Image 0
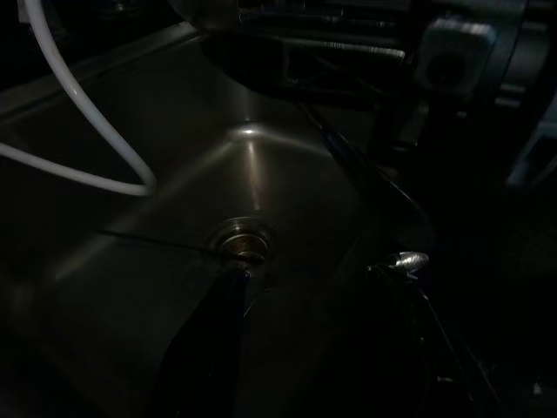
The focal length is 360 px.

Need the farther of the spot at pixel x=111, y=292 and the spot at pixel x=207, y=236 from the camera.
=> spot at pixel x=207, y=236
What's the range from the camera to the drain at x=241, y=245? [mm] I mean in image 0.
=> 430
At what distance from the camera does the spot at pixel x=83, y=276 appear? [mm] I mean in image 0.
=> 386
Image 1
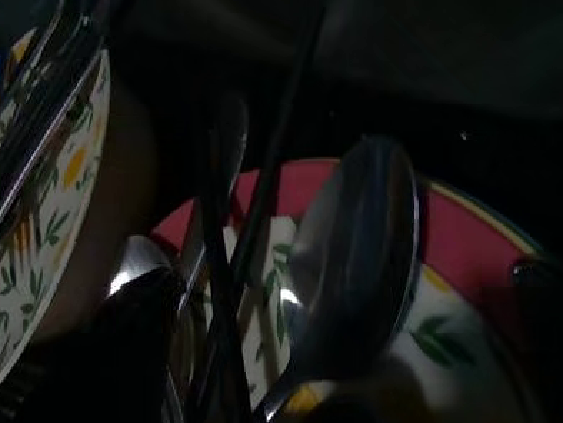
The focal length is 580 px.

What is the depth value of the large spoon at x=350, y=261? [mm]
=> 137
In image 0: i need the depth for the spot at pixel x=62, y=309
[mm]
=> 359
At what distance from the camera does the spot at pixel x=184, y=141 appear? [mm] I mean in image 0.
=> 496
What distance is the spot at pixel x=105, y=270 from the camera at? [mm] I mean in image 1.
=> 219
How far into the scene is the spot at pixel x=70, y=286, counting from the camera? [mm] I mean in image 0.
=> 378
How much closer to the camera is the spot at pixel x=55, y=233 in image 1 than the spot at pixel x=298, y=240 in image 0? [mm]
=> 220
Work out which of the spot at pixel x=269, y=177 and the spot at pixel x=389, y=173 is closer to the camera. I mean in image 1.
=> spot at pixel x=389, y=173
